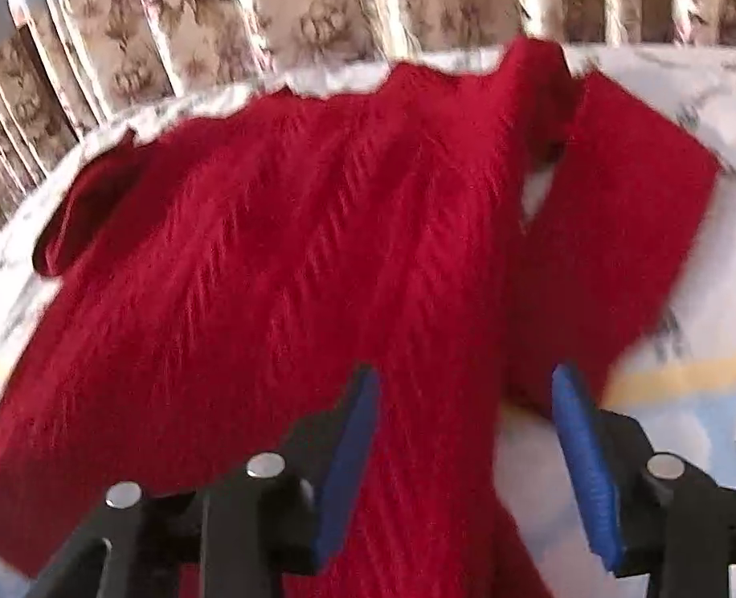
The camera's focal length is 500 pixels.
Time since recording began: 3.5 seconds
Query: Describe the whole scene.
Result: A red knitted sweater lies spread out on a white surface with a printed pattern. Two black gripper fingers with blue pads reach in from the bottom of the view. Behind the surface is pleated fabric with a brownish floral pattern.
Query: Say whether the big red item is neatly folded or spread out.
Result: It is spread out loosely, with some wrinkles.
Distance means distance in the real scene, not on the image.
Query: Tell me the distance between the spot at pixel (150, 464) and the spot at pixel (724, 430).
Result: 299mm
Query: Which one is farther, camera-wise: the spot at pixel (724, 430) or the spot at pixel (318, 83)?
Result: The spot at pixel (318, 83)
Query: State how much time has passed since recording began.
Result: 3.5 seconds
Query: Work out how far the spot at pixel (318, 83) is from the red knitted sweater located at (318, 277).
Result: 354mm
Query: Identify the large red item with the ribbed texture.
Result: A knitted sweater
Query: The spot at pixel (132, 67) closer than the red knitted sweater located at (318, 277)? True or false?
Result: False
